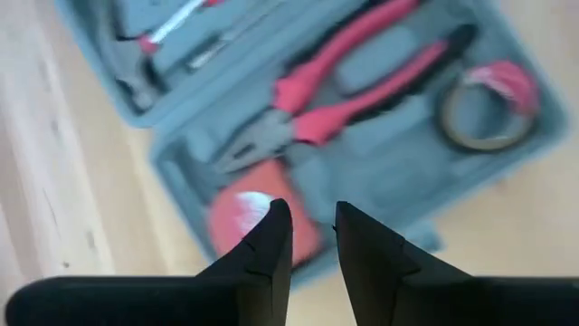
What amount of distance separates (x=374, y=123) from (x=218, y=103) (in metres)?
0.099

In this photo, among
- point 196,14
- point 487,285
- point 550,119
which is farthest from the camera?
point 196,14

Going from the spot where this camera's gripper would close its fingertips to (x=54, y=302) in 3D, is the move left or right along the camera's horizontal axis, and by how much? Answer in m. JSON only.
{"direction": "left", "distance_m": 0.038}

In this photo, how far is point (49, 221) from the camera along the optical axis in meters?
0.230

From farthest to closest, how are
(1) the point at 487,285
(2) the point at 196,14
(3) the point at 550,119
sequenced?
1. (2) the point at 196,14
2. (3) the point at 550,119
3. (1) the point at 487,285

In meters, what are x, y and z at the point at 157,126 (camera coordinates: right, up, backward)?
(-0.094, 0.027, -0.205)

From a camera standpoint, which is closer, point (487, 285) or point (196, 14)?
point (487, 285)

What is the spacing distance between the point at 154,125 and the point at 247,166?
7.7cm

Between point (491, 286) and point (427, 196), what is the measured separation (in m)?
0.139

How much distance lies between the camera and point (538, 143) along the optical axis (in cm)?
15.8

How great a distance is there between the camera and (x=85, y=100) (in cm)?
21.6

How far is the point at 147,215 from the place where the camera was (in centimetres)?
21.3

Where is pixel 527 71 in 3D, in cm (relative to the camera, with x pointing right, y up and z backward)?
(12.3, 4.9, -15.1)

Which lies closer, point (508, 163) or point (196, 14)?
point (508, 163)

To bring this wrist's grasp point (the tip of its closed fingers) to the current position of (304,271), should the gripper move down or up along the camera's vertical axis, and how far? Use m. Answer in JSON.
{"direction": "down", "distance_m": 0.049}

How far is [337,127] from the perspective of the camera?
0.564ft

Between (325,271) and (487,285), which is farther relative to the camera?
(325,271)

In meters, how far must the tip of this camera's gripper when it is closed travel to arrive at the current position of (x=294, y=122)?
0.077

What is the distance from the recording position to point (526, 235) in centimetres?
16.7

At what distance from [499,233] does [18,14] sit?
36.7 centimetres

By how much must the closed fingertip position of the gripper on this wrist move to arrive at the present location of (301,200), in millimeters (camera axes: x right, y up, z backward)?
(-4, -2, -71)

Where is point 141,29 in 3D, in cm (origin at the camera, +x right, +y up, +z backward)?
(-10.4, 9.4, -20.0)

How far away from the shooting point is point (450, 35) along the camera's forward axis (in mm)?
158

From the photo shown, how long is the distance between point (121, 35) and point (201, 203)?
0.426 feet

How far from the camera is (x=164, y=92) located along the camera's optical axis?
199mm

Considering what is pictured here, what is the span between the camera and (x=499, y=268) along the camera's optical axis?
17.1 centimetres

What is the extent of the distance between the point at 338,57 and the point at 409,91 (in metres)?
0.044
